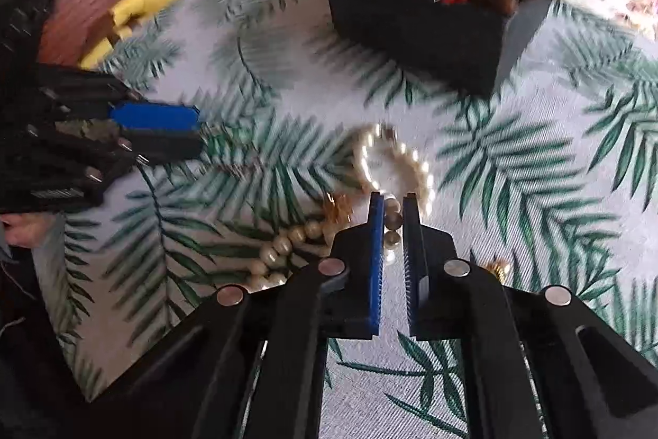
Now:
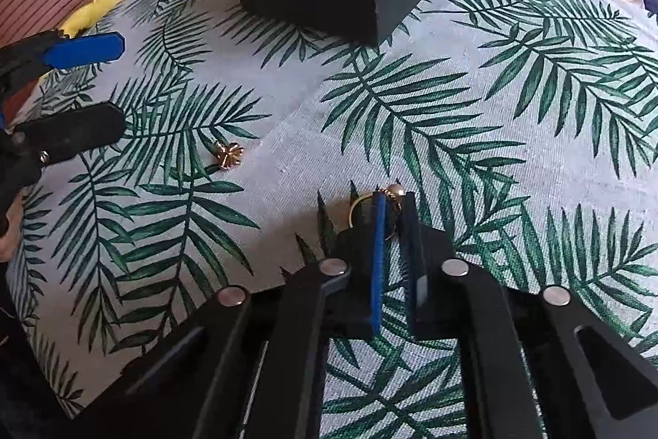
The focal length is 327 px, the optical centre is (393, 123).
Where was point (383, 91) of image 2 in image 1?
[498, 155]
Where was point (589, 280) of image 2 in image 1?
[655, 343]
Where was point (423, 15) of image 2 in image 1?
[527, 69]
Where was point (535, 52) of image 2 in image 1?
[628, 121]
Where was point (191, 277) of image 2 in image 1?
hidden
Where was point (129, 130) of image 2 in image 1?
[204, 153]
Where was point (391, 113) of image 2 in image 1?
[507, 179]
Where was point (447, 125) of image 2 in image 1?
[558, 195]
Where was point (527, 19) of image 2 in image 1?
[619, 82]
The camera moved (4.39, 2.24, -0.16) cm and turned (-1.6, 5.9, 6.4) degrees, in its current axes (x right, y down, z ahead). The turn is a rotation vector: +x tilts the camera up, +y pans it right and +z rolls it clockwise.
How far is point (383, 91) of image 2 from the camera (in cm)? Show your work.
In image 1: (498, 155)
Lens distortion: small
Corrected for the turn = (498, 155) rotated by (1.6, -5.9, -6.4) degrees = (464, 135)
Parallax in x = 464 - 383 = 81 px
Pixels from centre = 464 - 393 = 71 px
Depth = (focal length * move right - pixels from centre * move ahead) / parallax = (327 * 4.39 - 71 * (-0.16)) / 81 = (1435.53 - (-11.36)) / 81 = 1446.89 / 81 = 17.9 cm
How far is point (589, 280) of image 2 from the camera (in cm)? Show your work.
In image 1: (655, 343)
Lens distortion: too large to triangulate
Depth ≈ 10.4 cm
